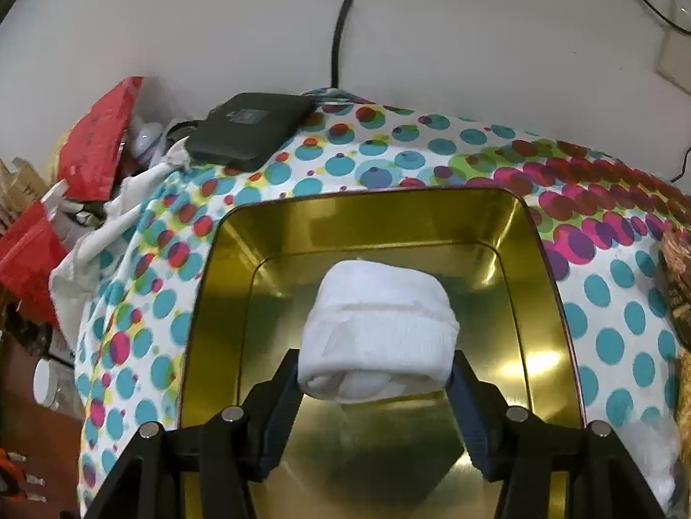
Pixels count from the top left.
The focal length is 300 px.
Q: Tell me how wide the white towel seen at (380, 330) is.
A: Approx. 0.05 m.
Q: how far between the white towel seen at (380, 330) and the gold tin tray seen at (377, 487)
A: Approx. 0.09 m.
